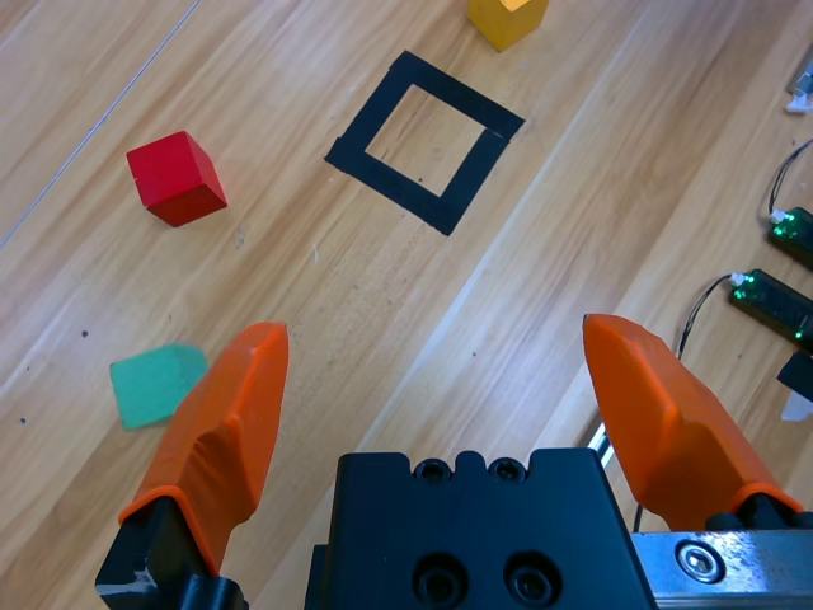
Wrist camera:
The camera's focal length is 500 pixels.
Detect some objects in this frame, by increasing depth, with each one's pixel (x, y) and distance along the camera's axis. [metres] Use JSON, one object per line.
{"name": "green cube", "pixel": [149, 386], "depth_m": 0.285}
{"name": "red cube", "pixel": [177, 182], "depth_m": 0.305}
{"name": "black square tape outline", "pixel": [347, 154], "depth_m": 0.349}

